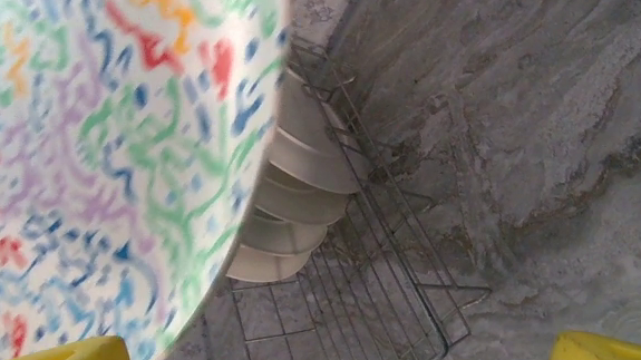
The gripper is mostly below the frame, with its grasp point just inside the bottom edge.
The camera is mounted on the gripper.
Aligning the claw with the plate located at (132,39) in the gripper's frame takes 5.5 cm left and 5.9 cm up.
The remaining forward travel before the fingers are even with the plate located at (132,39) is 5.2 cm.
